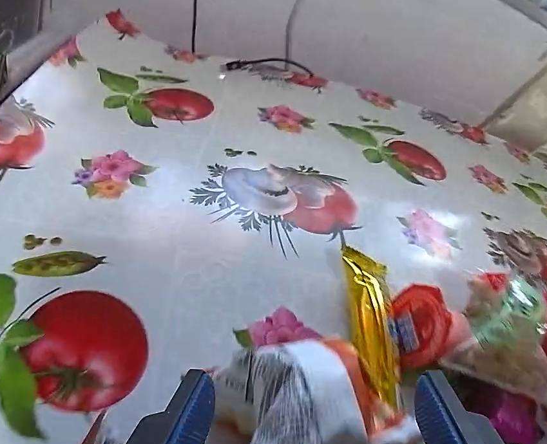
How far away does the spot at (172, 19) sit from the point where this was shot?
49.4 cm
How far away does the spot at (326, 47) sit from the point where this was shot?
52.3 cm
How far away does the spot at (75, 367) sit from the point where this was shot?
16.2 cm
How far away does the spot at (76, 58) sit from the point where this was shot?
33.4 cm
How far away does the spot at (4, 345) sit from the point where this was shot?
15.8 cm
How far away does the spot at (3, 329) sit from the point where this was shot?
16.4 cm
